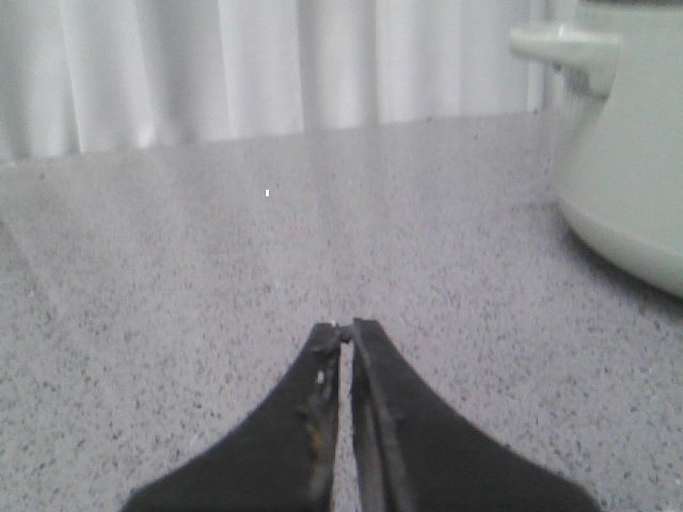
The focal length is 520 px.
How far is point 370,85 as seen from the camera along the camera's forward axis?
0.65 m

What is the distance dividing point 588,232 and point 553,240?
0.06m

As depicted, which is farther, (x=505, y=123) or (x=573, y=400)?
(x=505, y=123)

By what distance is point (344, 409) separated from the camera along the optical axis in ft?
0.35

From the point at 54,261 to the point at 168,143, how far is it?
313 millimetres

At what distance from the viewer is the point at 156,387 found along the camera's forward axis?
245mm

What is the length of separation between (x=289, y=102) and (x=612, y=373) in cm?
51.1

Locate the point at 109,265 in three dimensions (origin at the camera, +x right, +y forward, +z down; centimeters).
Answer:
(-16.2, 36.9, 2.1)

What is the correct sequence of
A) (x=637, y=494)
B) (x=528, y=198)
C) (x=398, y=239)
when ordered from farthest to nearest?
(x=528, y=198)
(x=398, y=239)
(x=637, y=494)

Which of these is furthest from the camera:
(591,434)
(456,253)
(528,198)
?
(528,198)

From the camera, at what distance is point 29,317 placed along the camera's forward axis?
31.5 cm

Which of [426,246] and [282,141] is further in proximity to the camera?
[282,141]

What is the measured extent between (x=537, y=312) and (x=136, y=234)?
0.991 ft

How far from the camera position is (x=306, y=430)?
0.228ft

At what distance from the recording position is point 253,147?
622mm

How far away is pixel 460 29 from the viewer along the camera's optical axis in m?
0.61

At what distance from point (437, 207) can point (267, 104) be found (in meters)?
0.32

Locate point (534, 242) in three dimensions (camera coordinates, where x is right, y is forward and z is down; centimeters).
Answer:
(12.3, 33.7, 0.5)

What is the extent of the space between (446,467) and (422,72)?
0.62 metres

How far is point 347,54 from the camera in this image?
629 mm

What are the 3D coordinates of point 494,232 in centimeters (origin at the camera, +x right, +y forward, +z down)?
(10.3, 35.8, -0.2)

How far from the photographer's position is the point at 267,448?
0.211ft
